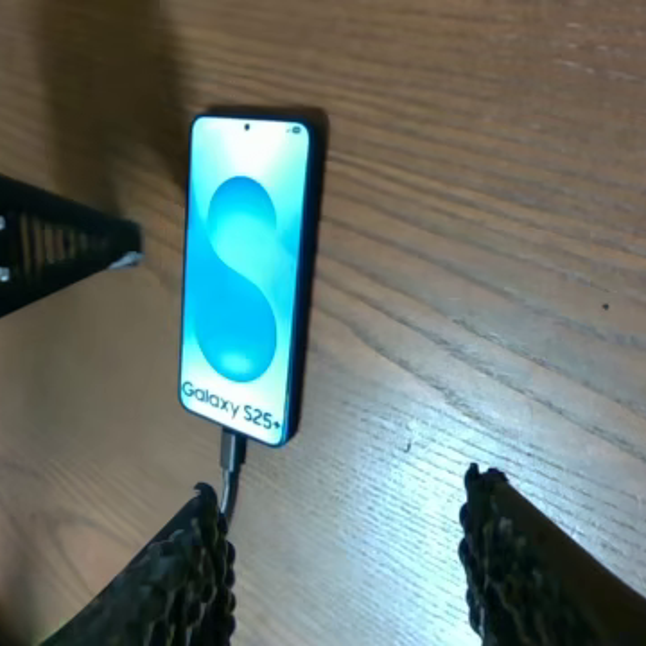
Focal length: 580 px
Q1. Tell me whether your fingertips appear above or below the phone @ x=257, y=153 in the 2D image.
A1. below

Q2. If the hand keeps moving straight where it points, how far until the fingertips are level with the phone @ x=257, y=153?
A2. around 20.2 centimetres

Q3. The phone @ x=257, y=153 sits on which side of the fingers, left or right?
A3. left

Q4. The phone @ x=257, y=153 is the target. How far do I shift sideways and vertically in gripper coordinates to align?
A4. 3.3 centimetres left, 3.0 centimetres up

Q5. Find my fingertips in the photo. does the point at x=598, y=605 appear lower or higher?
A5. lower

